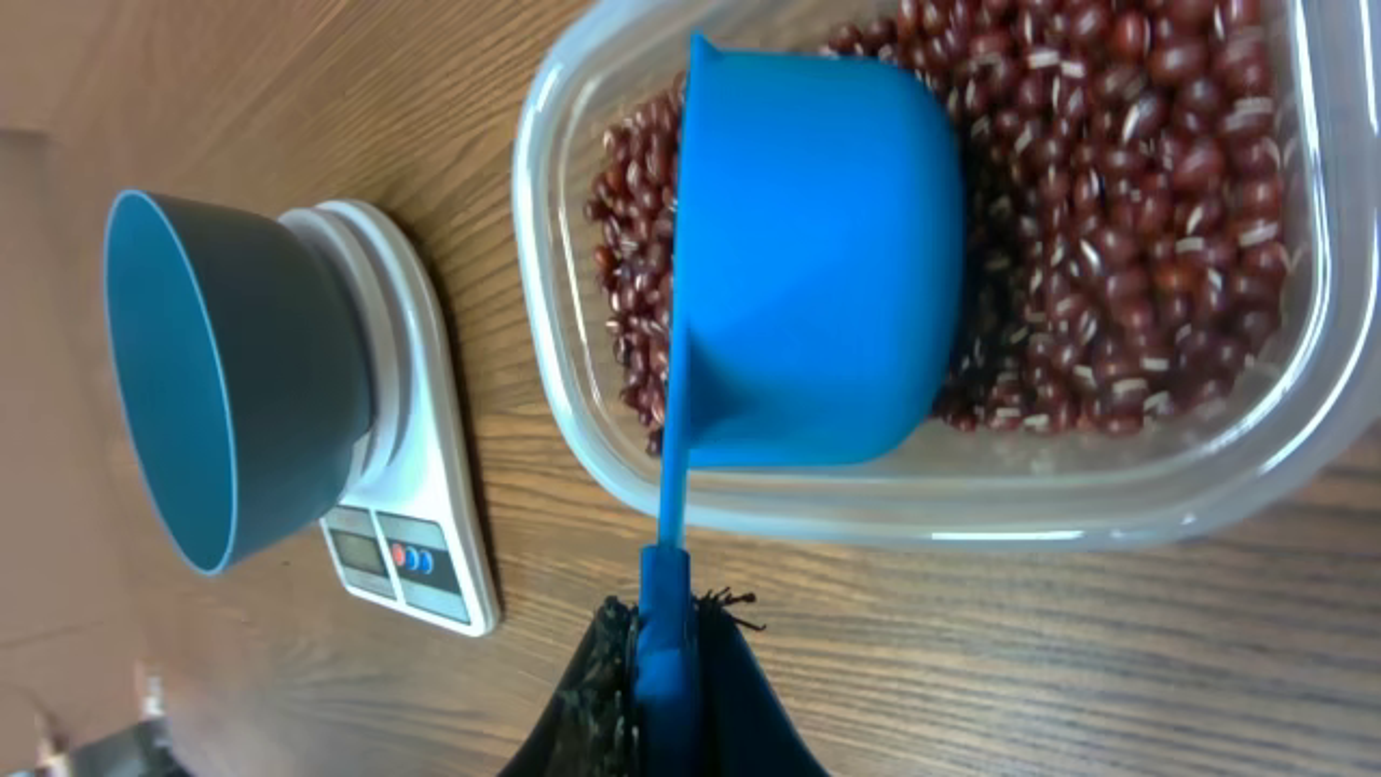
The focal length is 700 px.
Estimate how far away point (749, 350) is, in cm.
11.2
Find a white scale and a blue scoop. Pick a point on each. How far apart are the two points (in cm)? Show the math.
White scale: at (404, 540), depth ~ 35.8 cm
Blue scoop: at (816, 279), depth ~ 11.0 cm
Offset in the image plane ~ 19.0 cm
Depth offset = 35.8 - 11.0 = 24.8 cm
Straight-line distance = sqrt(offset in the image plane**2 + depth offset**2) = sqrt(19.0**2 + 24.8**2) = 31.2 cm
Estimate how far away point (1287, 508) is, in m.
0.14
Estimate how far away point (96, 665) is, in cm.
88.7
